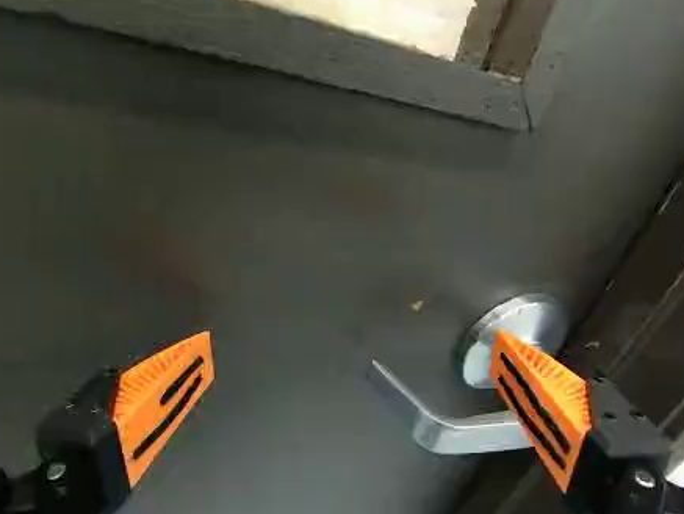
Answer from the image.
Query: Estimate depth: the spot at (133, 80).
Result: The camera is 5.2 inches from the spot at (133, 80).
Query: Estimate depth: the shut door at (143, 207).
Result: The camera is 6.1 inches from the shut door at (143, 207).
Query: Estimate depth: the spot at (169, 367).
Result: The camera is 5.9 inches from the spot at (169, 367).
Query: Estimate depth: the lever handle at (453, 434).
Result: The camera is 7.6 inches from the lever handle at (453, 434).
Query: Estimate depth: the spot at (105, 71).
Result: The camera is 5.1 inches from the spot at (105, 71).
